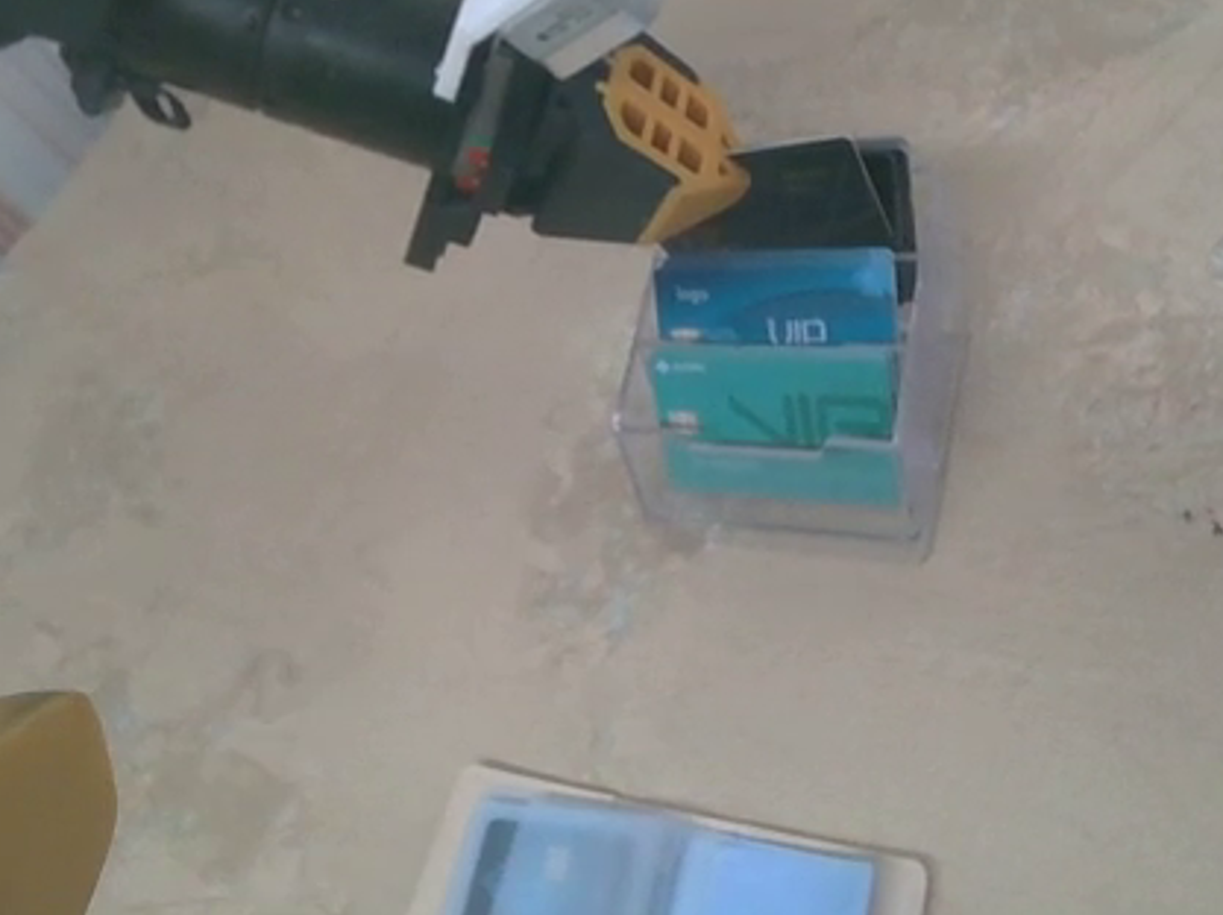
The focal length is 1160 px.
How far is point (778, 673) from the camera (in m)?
0.377
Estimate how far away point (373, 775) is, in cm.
41.1
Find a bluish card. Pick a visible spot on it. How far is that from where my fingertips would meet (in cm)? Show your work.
Where the fingertips would meet: pixel (682, 749), depth ≈ 9.4 cm
Bluish card: pixel (819, 294), depth ≈ 39.3 cm
Forward = object depth - fingertip depth = 39.3 - 9.4 = 29.9 cm
Right of the fingertips ≈ 4.9 cm
Down from the fingertips ≈ -4.7 cm
Distance = √(forward² + right² + down²) = √(29.9² + 4.9² + (-4.7)²) = 30.7 cm
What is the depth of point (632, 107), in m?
0.356
